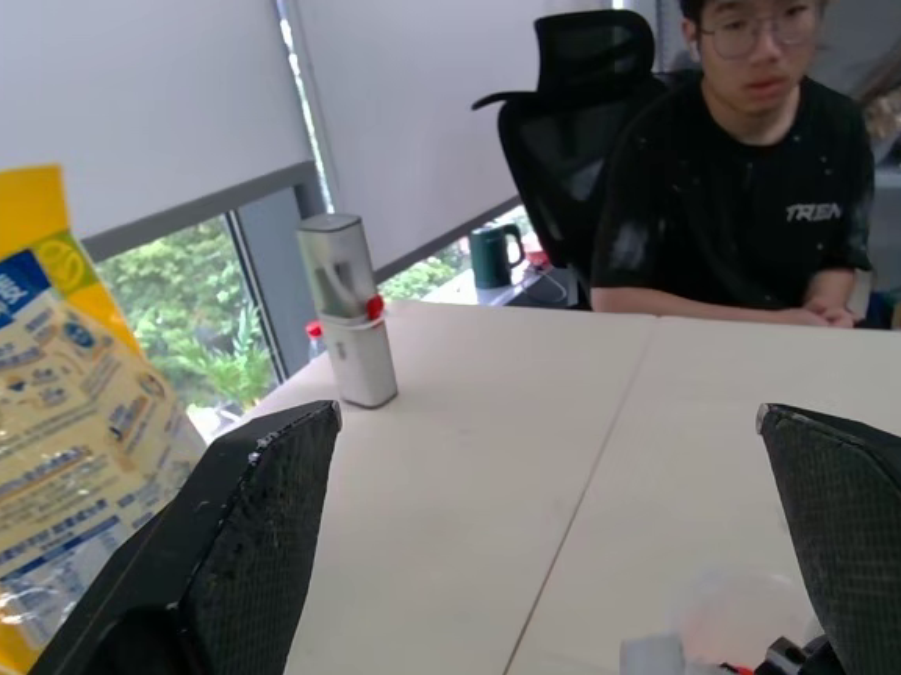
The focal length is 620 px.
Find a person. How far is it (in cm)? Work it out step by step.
Pixel: (740, 172)
Edge pixels: (614, 150), (873, 166)
Size in the image = √((873 - 614)² + (166 - 150)²) = 259 px
True size ≈ 39.8 cm
Distance = focal length · true size / size in the image = 620 · 39.8 / 259 = 95.3 cm
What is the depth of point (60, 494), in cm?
30.8
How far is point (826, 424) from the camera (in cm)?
8.5
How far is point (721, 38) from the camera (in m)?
0.801
